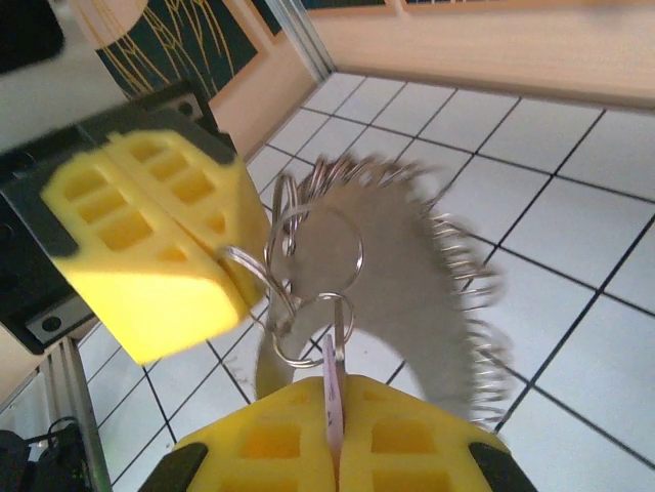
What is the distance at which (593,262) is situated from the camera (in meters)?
0.358

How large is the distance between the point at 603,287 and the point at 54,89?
397 mm

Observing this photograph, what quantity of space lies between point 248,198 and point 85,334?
2.559 feet

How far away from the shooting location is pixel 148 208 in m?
0.095

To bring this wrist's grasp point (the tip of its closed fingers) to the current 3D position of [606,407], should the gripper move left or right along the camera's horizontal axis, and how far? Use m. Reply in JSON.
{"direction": "right", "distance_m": 0.205}

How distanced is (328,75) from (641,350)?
72.0cm

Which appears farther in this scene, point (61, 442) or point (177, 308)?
point (61, 442)

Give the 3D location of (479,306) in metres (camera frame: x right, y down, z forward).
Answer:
(0.147, 0.055, 0.388)

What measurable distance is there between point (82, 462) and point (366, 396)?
0.611m

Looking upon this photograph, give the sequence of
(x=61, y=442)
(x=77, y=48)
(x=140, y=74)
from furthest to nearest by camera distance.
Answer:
(x=140, y=74), (x=61, y=442), (x=77, y=48)

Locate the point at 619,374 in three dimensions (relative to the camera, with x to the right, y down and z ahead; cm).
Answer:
(22.2, 9.4, 30.4)

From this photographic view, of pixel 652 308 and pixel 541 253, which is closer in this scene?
pixel 652 308

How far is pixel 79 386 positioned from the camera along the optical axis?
0.638m

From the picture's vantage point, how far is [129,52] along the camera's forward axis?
2.098 feet

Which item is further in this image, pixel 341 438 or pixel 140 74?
pixel 140 74

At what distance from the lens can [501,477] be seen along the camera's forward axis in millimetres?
54

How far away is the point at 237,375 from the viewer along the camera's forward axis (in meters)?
0.490

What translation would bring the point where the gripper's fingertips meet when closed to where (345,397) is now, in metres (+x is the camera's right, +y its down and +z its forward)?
(0.001, -0.006, -0.015)

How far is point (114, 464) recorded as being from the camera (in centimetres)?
51.3

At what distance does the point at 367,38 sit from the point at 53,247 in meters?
0.696

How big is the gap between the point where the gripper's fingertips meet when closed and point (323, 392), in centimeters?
1.4

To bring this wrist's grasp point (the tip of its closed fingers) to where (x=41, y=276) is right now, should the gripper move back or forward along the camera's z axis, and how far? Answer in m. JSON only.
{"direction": "forward", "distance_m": 0.037}

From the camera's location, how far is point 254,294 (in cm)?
9.0

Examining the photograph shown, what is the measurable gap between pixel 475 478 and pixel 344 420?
0.075ft

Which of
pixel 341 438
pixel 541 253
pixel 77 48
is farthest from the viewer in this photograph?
pixel 541 253

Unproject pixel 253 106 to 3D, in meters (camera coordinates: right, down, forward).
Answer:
(-0.145, -0.282, 0.789)

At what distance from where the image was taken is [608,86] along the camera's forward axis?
44.0 cm
